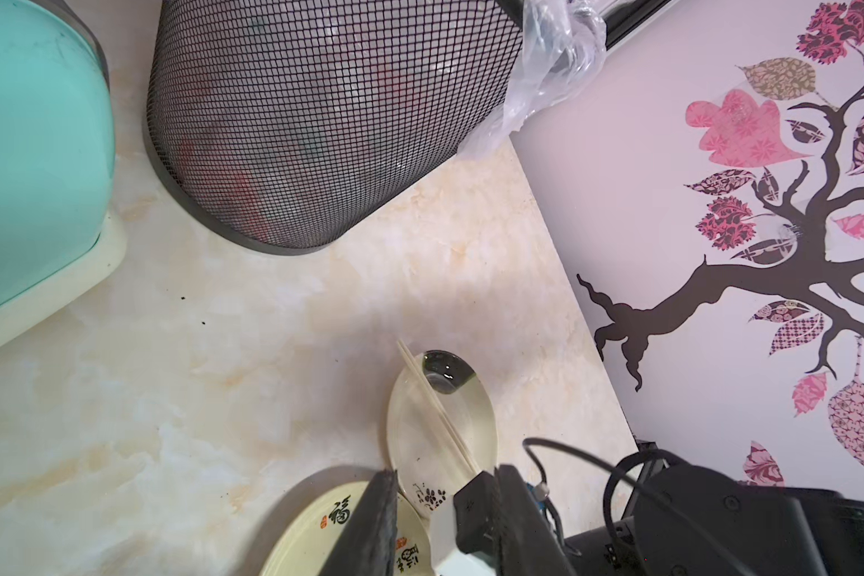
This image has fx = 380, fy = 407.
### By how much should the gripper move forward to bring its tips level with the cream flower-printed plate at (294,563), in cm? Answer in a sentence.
Counting only the direction the gripper points, the cream flower-printed plate at (294,563) is ahead of the jaw tips by 8.1 cm.

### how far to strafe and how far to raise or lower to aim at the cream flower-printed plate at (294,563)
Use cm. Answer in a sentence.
Centering the claw on the cream flower-printed plate at (294,563) means moving it 9.9 cm left and 18.5 cm down.

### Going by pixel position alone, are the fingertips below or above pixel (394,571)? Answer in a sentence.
In the image, the fingertips are above pixel (394,571).

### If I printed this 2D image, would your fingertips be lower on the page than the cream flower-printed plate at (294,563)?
No.

